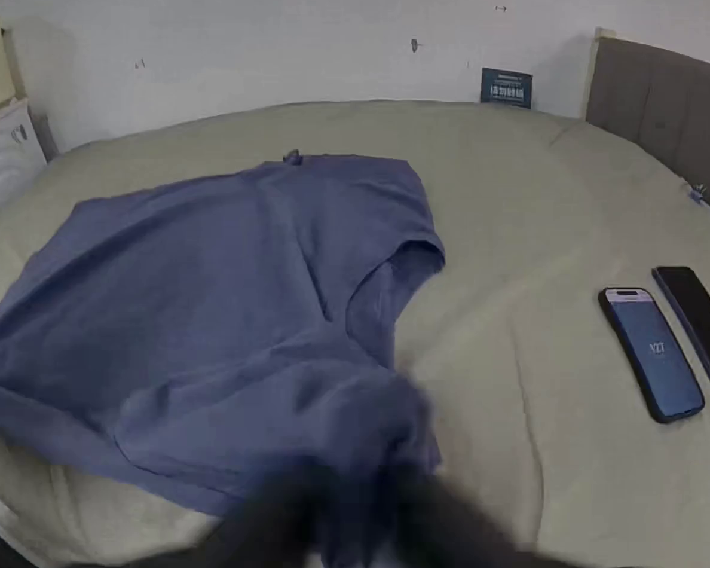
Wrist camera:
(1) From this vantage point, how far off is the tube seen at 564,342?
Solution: The camera can't see the tube from here.
(2) What's the camera depth reading for pixel 654,237?
Solution: 0.352 m.
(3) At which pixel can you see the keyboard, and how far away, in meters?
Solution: I don't see a keyboard.
(4) I need to know if pixel 531,225 is closer than 0.8 m to the camera. Write 1 for yes and 0 for no.
Solution: 1
(5) At which pixel can you see the shirt, and how far away, in meters?
Solution: 207,299, 0.284 m
